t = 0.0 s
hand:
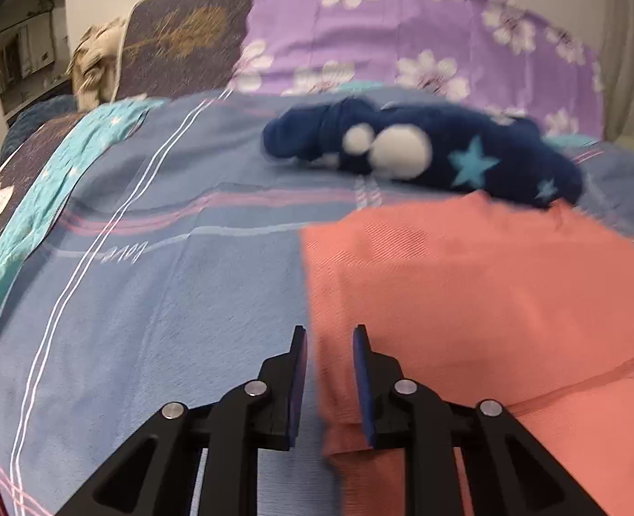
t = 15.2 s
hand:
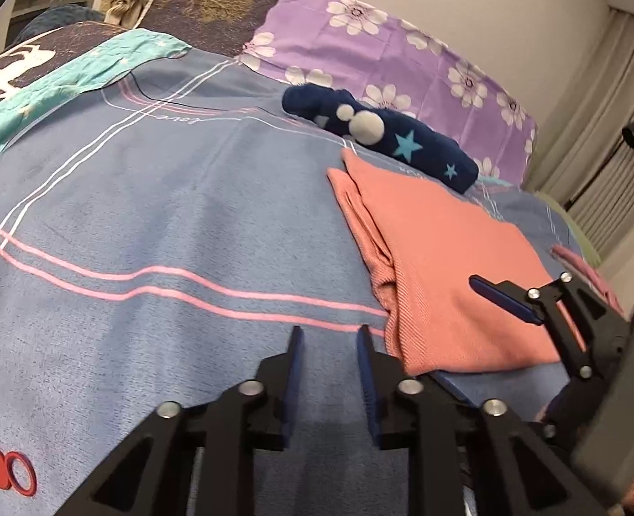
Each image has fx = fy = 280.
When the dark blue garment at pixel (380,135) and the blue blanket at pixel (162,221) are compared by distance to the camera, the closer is the blue blanket.
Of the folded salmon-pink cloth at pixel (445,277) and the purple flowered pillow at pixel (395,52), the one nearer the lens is the folded salmon-pink cloth.
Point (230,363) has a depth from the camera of 122 mm.
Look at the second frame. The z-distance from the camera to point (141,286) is 131 mm.
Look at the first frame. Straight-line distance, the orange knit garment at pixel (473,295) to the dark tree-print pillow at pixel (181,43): 1067 mm.
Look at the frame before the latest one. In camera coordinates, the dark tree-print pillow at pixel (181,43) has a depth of 662 mm.
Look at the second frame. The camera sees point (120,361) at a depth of 102 mm.
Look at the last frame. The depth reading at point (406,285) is 195 mm.
